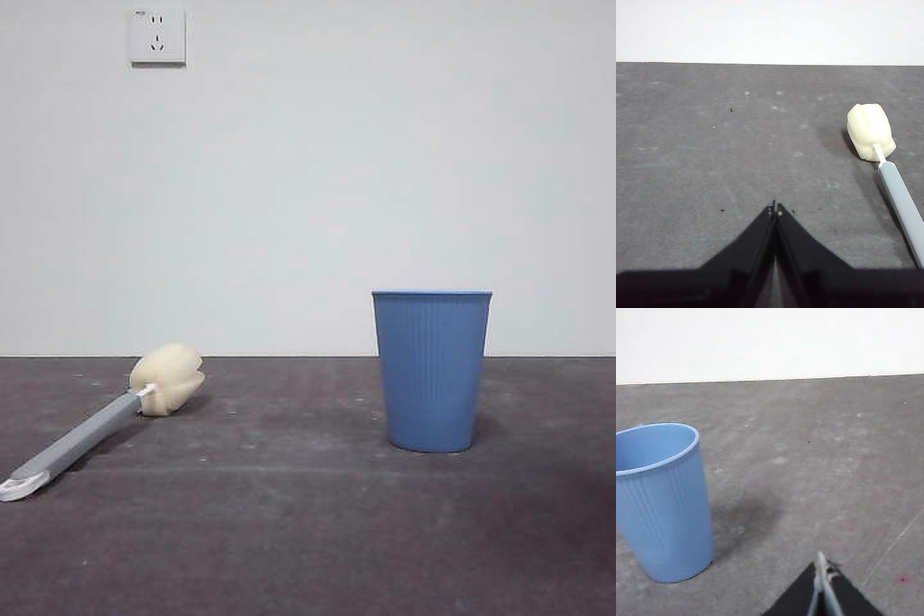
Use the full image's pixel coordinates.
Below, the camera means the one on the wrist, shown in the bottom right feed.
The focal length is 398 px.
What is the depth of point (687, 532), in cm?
29.6
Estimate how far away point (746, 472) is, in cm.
46.4
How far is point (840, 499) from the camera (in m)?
0.39
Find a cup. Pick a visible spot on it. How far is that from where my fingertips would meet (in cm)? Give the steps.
Where the fingertips would meet: at (821, 572), depth ≈ 13.4 cm
Cup: at (651, 500), depth ≈ 26.6 cm
Forward = object depth - fingertip depth = 26.6 - 13.4 = 13.2 cm
Right of the fingertips ≈ -11.3 cm
Down from the fingertips ≈ -2.2 cm
Straight-line distance = √(forward² + right² + down²) = √(13.2² + (-11.3)² + (-2.2)²) = 17.5 cm
